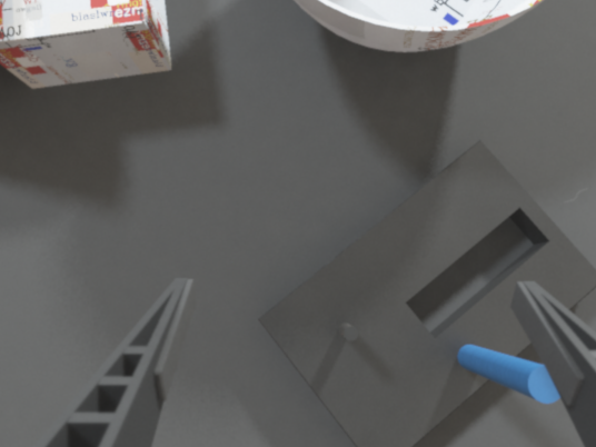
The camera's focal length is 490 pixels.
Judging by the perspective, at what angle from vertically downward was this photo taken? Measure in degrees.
Approximately 8 deg
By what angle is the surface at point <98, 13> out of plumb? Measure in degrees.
Approximately 90 deg
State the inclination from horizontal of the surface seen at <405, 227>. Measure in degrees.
Approximately 0 deg
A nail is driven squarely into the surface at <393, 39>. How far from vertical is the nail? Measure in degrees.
Approximately 76 deg
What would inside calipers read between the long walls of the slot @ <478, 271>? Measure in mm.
Approximately 17 millimeters
